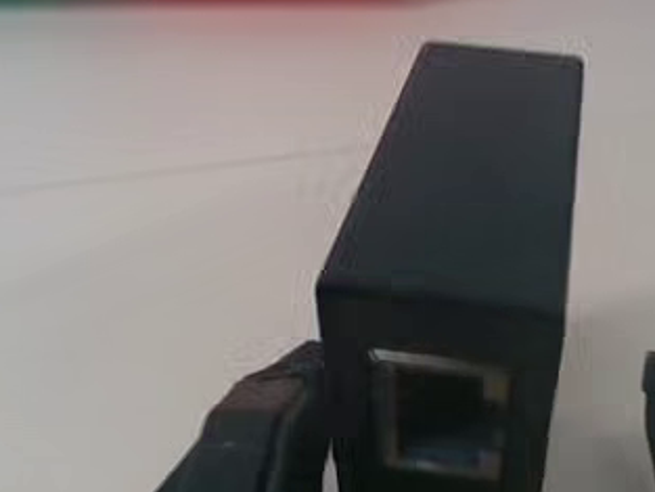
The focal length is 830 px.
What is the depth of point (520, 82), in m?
0.108
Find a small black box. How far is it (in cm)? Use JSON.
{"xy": [457, 336], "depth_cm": 7.5}
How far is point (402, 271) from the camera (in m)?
0.076
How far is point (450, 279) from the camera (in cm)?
7.5
